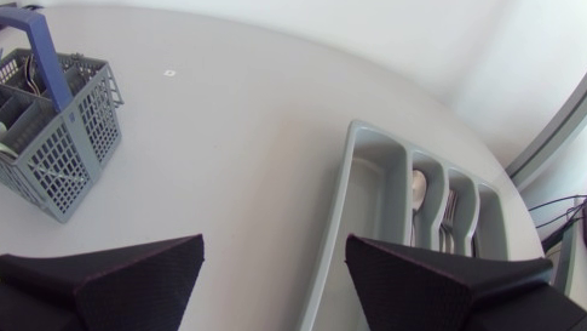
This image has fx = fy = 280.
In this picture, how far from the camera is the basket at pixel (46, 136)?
Roughly 6.4in.
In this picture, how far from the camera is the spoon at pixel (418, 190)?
Roughly 13.9in.
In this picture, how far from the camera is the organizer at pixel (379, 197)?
Roughly 14.1in.
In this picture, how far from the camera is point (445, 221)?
Roughly 13.7in.
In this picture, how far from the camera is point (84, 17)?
Roughly 19.9in.
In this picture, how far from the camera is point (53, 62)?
Roughly 5.8in.
